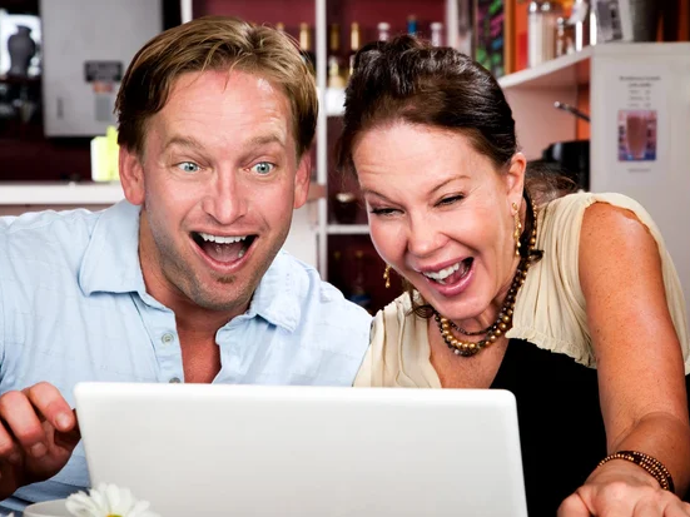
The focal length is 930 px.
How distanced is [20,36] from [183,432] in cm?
566

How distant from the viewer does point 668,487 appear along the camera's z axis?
1.03 meters

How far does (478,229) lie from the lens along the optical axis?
4.71 ft

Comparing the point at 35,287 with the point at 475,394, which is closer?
the point at 475,394

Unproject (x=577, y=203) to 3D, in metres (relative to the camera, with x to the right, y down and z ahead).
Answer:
(0.38, -0.09, 1.52)

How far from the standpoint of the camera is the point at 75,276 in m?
1.59

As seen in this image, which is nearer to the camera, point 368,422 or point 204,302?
point 368,422

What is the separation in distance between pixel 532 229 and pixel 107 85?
4.96m

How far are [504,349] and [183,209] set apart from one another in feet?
1.94

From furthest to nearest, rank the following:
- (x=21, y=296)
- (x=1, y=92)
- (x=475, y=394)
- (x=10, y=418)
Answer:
1. (x=1, y=92)
2. (x=21, y=296)
3. (x=10, y=418)
4. (x=475, y=394)

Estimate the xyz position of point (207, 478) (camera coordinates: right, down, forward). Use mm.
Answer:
(-126, 201, 848)

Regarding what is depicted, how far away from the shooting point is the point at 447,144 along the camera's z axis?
1422 millimetres

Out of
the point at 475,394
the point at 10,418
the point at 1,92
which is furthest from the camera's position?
the point at 1,92

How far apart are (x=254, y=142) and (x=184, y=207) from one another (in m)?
0.16

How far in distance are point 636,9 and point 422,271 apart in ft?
5.81

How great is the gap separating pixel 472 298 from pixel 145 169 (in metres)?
0.60

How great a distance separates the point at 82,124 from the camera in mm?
6085

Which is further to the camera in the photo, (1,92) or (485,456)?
(1,92)

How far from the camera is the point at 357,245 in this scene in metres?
5.88

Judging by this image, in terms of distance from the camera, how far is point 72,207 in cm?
295

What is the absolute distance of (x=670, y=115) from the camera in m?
2.82

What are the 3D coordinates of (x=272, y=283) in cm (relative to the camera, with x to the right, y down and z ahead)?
(-13, 5, 170)

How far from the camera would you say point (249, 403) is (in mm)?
805
